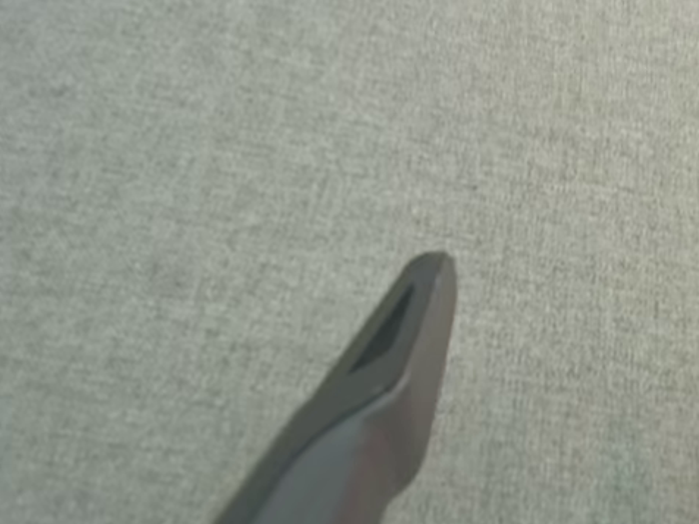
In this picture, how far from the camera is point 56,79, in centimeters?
17.3 centimeters
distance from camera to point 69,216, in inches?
6.1 inches
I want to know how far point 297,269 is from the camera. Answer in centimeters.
14.7 centimeters
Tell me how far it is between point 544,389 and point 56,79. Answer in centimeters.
12.2 centimeters
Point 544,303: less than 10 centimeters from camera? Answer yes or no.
no
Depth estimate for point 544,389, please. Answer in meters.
0.133 meters
